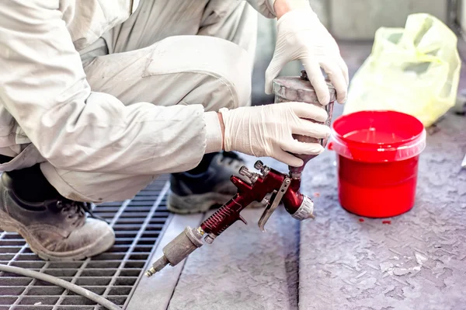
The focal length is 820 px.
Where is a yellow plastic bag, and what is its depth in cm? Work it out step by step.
Position in the image: (408, 71)
Opposite edges: (345, 113), (457, 39)
Size in the image = √((457 - 345)² + (113 - 39)²) = 134 px
Real size ≈ 29.0 cm
Depth = focal length · real size / size in the image = 820 · 29.0 / 134 = 177.5 cm
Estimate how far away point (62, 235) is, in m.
1.462
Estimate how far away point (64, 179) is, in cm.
138.4
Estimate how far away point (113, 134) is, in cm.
124.1
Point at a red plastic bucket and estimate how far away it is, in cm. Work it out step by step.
Position in the image: (377, 161)
Opposite edges: (377, 111), (377, 217)
Size in the image = 217 - 111 = 106 px
Real size ≈ 18.9 cm
Depth = focal length · real size / size in the image = 820 · 18.9 / 106 = 146.2 cm
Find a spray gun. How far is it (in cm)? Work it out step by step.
Position in the image: (256, 184)
Opposite edges: (149, 276), (334, 88)
Size in the image = √((334 - 149)² + (276 - 88)²) = 264 px
Real size ≈ 42.0 cm
Depth = focal length · real size / size in the image = 820 · 42.0 / 264 = 130.5 cm
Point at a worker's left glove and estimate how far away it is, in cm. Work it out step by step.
Position in the image: (310, 53)
Opposite edges: (281, 16), (344, 101)
Size in the image = √((344 - 281)² + (101 - 16)²) = 106 px
Real size ≈ 16.8 cm
Depth = focal length · real size / size in the image = 820 · 16.8 / 106 = 130.0 cm
